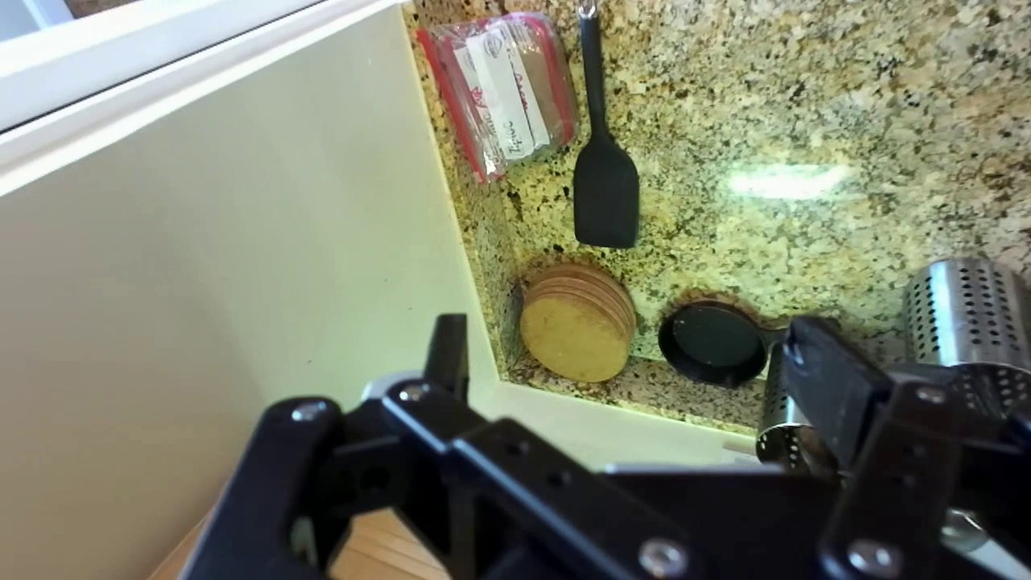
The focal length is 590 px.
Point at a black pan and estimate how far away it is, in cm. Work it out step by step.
Location: (714, 343)
Edge pixels: (659, 330), (767, 355)
Span in pixels = sqrt((767 - 659)**2 + (355 - 330)**2) = 111 px
Physical span ~ 16.2 cm
Depth = focal length * physical span / span in pixels = 590 * 16.2 / 111 = 86.1 cm
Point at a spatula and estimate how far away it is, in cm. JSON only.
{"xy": [606, 194], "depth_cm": 83.2}
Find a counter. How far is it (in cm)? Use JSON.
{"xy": [724, 120], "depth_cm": 70.9}
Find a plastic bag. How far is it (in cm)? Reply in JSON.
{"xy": [511, 97], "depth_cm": 72.0}
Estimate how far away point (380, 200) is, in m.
0.718
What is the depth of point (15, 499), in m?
0.421
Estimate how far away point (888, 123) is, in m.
0.638
